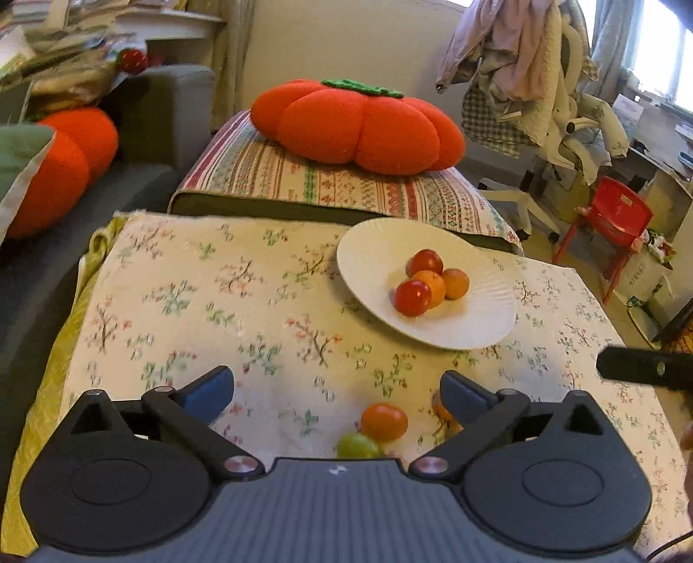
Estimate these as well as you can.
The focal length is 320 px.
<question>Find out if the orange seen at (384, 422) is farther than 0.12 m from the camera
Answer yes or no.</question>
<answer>yes</answer>
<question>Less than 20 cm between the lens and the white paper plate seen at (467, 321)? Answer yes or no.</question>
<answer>no</answer>
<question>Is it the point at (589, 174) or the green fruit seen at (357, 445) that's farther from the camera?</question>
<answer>The point at (589, 174) is the more distant one.</answer>
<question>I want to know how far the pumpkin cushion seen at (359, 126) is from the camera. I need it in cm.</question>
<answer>39.2 cm, roughly.</answer>
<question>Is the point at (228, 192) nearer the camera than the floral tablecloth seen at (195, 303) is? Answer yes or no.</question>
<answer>no</answer>
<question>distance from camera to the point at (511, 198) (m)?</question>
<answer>Maybe 1.392 m.</answer>
